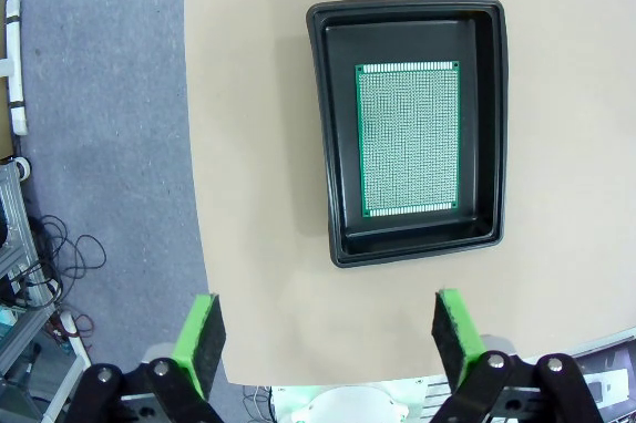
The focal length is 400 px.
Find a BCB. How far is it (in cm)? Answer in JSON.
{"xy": [407, 138], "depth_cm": 30.0}
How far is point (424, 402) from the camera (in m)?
0.577
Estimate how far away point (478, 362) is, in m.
0.097
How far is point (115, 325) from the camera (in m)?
1.389
